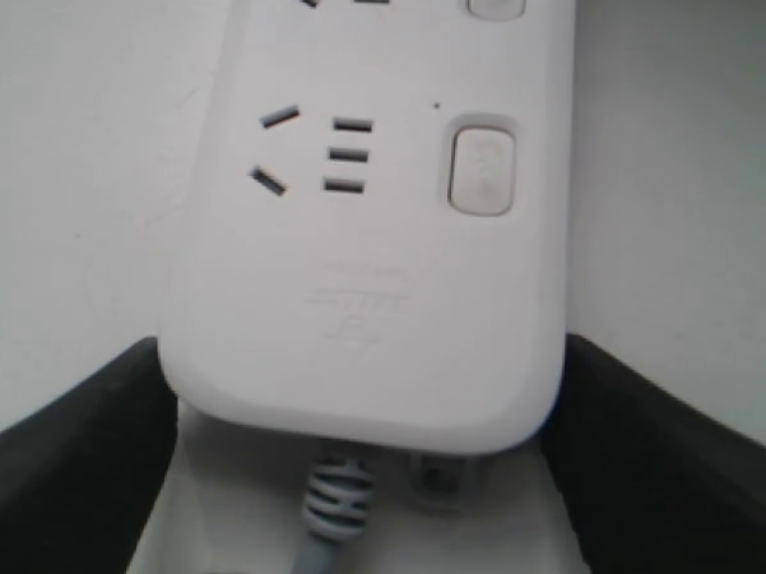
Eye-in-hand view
The alignment correction needed for the strip at (358, 308) in the gripper's own frame is 0.1 centimetres to the left and 2.8 centimetres up.
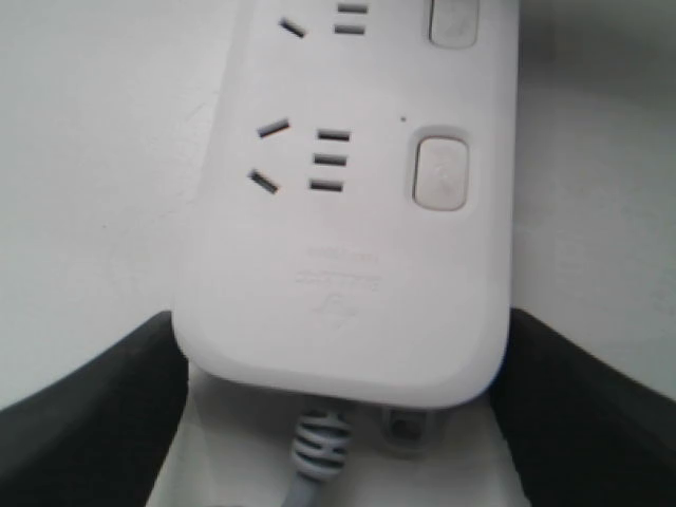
The alignment correction needed for the power strip at (349, 255) in the gripper's own frame is 0.1 centimetres to the right and 3.1 centimetres up.
